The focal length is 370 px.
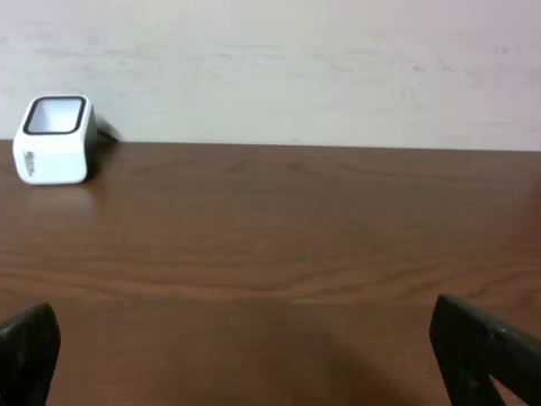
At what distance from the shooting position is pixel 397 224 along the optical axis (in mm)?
434

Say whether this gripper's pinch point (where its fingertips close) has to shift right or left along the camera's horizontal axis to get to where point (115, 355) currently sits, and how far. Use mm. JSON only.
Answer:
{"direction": "left", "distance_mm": 106}

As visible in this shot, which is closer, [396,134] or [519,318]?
[519,318]

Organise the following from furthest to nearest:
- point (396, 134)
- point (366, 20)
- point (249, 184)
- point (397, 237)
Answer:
point (396, 134), point (366, 20), point (249, 184), point (397, 237)

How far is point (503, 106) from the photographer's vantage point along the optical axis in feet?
2.000

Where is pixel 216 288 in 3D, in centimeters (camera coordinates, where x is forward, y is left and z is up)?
(32.7, 4.9, -7.7)

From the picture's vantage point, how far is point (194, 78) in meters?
0.547

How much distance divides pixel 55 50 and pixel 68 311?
41.2 cm

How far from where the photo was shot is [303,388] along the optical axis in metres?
0.254

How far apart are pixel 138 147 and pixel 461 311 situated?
0.563 metres

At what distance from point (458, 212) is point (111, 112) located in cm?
51.7

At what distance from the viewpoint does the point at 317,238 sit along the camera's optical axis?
1.312 ft

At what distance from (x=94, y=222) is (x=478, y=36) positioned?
585 millimetres

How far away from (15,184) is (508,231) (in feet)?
2.006

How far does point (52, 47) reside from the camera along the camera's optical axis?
506mm

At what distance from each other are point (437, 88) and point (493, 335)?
23.24 inches

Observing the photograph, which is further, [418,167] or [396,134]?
[396,134]

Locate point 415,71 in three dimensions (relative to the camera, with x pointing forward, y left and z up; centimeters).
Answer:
(57.1, -21.7, 19.9)

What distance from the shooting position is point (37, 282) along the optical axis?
1.031 feet

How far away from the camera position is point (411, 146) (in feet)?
2.078

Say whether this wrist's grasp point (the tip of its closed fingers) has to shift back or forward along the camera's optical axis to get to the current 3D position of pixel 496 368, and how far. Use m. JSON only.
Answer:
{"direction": "back", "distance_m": 0.019}

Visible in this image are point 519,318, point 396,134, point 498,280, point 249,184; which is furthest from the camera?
point 396,134

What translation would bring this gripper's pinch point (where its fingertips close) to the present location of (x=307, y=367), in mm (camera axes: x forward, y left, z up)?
(174, -35, -85)

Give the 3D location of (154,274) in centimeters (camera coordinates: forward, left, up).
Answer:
(33.6, 10.9, -6.7)

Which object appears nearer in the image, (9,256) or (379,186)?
(9,256)

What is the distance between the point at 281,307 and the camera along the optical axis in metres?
0.315

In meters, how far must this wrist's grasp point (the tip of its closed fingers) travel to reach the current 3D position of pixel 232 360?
0.192
